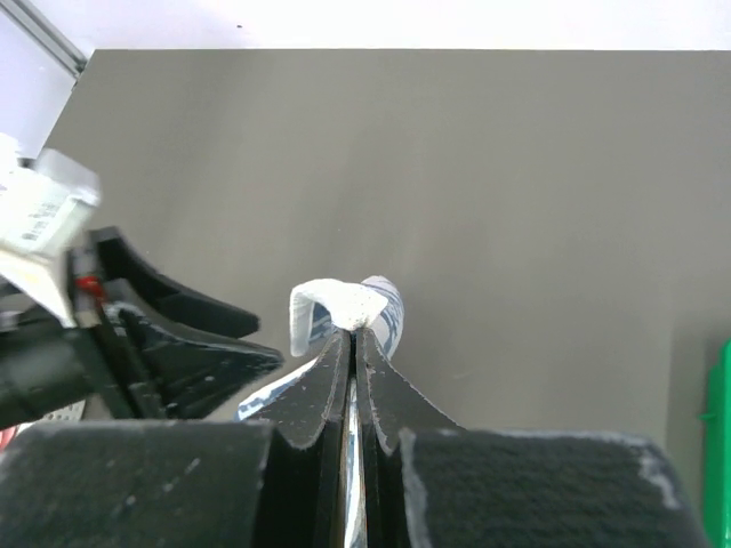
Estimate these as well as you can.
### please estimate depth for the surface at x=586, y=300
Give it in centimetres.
42.2 cm

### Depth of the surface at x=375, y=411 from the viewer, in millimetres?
81 mm

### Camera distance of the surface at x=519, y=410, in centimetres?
40.1 cm

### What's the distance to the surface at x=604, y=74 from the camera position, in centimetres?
50.4 cm

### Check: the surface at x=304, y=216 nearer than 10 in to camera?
no

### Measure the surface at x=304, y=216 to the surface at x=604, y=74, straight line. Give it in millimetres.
380 mm

